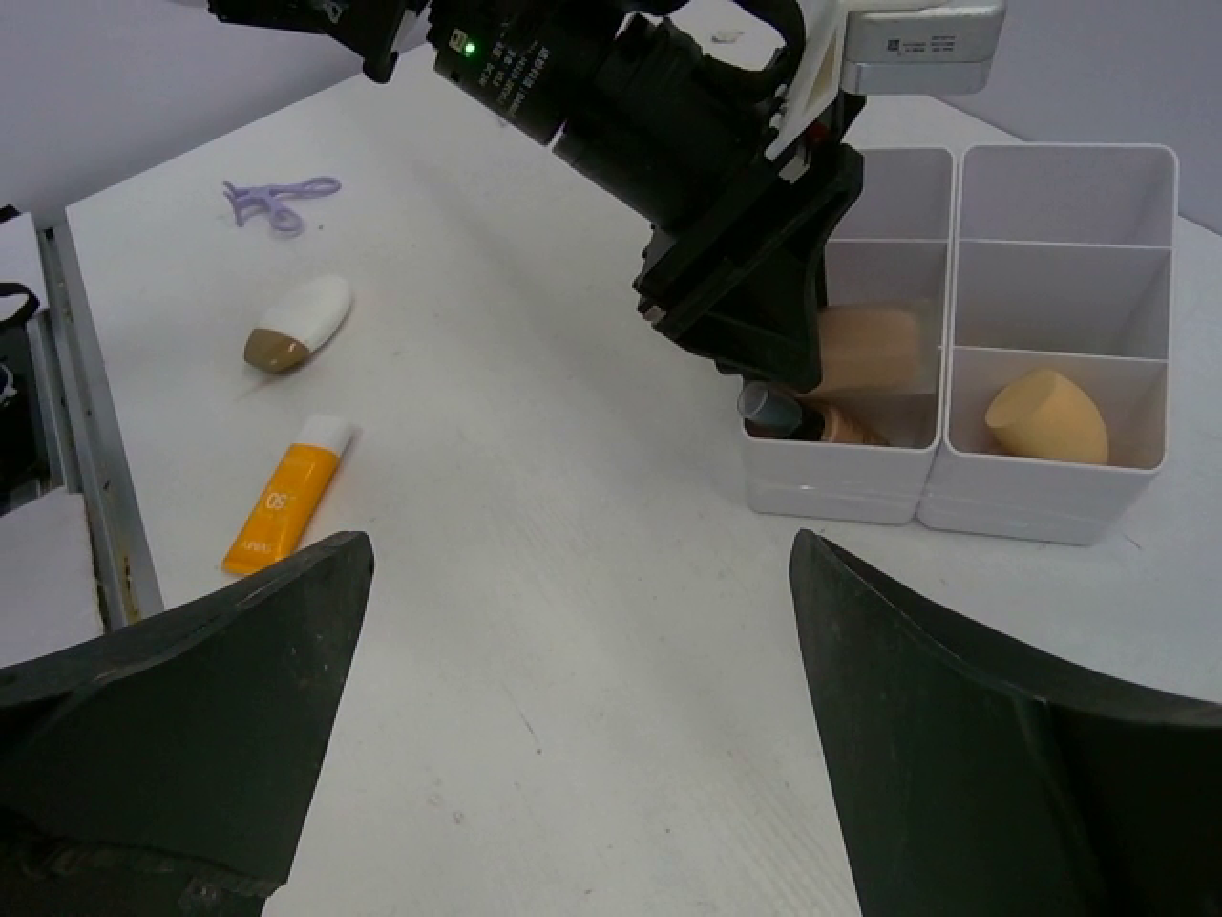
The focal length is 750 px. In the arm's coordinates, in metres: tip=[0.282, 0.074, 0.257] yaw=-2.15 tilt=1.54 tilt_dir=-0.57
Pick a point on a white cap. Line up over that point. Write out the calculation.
White cap: at (325, 430)
Going straight down, the gripper lands at: (668, 827)
Gap right in the image ~ -0.216 m
Gap up in the image ~ 0.242 m
Image right, in the arm's axes = (cos(yaw), sin(yaw)) = (cos(-2.15), sin(-2.15)) = (-0.547, -0.837)
Image up, in the arm's axes = (-sin(yaw), cos(yaw)) = (0.837, -0.547)
Move = gap right * image right + gap up * image up = -0.216 * (-0.547, -0.837) + 0.242 * (0.837, -0.547) = (0.321, 0.048) m
New position = tip + move = (0.282, 0.074) + (0.321, 0.048) = (0.603, 0.122) m
Distance to move = sqrt(0.321**2 + 0.048**2) = 0.325 m
Lined up before the move (within 0.02 m)? 0.325 >= 0.02, so no
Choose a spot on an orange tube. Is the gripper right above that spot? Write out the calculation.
Orange tube: at (291, 497)
Going straight down, the gripper lands at: (668, 827)
Gap right in the image ~ -0.227 m
Gap up in the image ~ 0.190 m
Image right, in the arm's axes = (cos(yaw), sin(yaw)) = (cos(-2.15), sin(-2.15)) = (-0.547, -0.837)
Image up, in the arm's axes = (-sin(yaw), cos(yaw)) = (0.837, -0.547)
Move = gap right * image right + gap up * image up = -0.227 * (-0.547, -0.837) + 0.190 * (0.837, -0.547) = (0.283, 0.086) m
New position = tip + move = (0.282, 0.074) + (0.283, 0.086) = (0.565, 0.160) m
Distance to move = sqrt(0.283**2 + 0.086**2) = 0.296 m
Lined up (within 0.02 m)? 0.296 >= 0.02, so no
